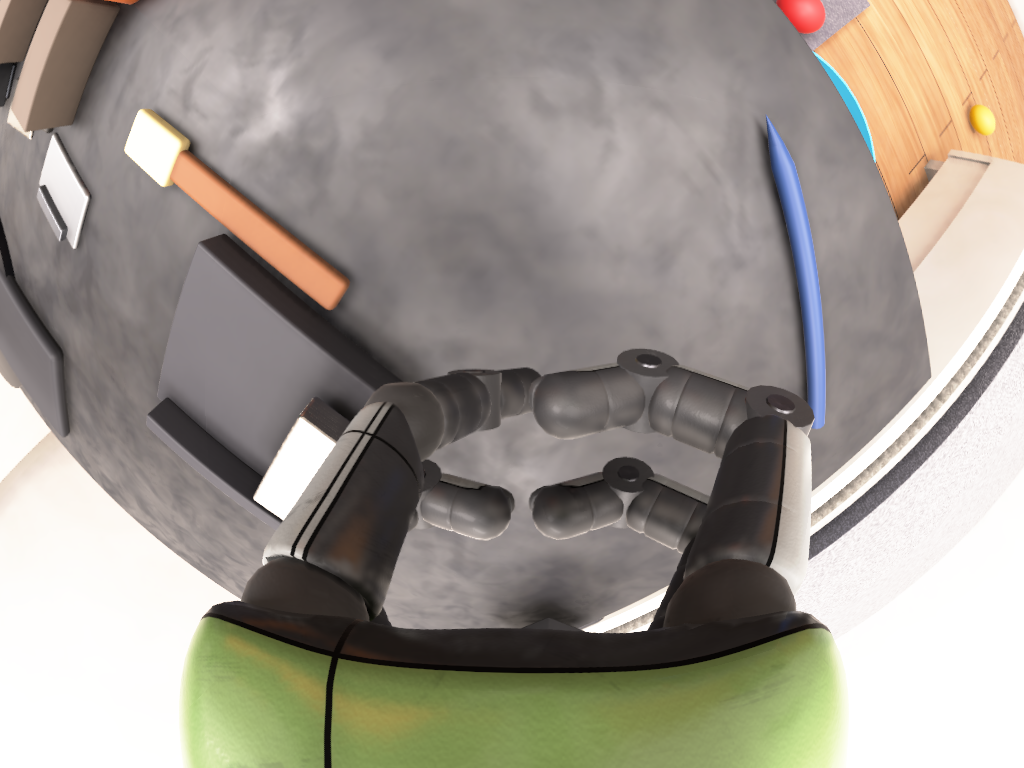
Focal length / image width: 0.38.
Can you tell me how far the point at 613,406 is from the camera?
0.280 ft

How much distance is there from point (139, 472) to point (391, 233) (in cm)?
36.0

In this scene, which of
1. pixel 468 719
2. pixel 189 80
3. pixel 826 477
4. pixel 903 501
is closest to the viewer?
pixel 468 719

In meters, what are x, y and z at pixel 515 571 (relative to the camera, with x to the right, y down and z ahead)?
(0.003, 0.141, 0.272)

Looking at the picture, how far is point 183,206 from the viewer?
0.142 metres

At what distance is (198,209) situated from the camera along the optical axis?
0.472ft

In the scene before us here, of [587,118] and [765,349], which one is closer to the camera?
[587,118]

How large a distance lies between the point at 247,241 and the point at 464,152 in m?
0.110

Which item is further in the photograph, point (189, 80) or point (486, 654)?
point (189, 80)

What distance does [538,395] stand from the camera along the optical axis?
0.088 m

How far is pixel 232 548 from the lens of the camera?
29.1cm

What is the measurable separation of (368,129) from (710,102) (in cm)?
14.5

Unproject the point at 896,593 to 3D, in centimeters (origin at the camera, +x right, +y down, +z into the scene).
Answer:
(137.0, 74.6, 75.6)

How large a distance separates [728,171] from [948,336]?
815 mm

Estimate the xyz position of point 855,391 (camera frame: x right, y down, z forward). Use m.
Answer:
(0.226, 0.005, 0.187)

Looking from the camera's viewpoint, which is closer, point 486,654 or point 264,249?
point 486,654

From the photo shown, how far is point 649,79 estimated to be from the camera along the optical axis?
0.119m

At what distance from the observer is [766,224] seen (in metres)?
0.145

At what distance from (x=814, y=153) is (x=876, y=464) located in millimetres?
728

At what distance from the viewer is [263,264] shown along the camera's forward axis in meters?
0.161

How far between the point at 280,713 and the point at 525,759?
0.071ft

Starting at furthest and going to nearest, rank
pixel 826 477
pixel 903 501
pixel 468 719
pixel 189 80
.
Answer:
pixel 903 501 → pixel 826 477 → pixel 189 80 → pixel 468 719

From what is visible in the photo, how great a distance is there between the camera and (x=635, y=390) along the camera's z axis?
0.087m
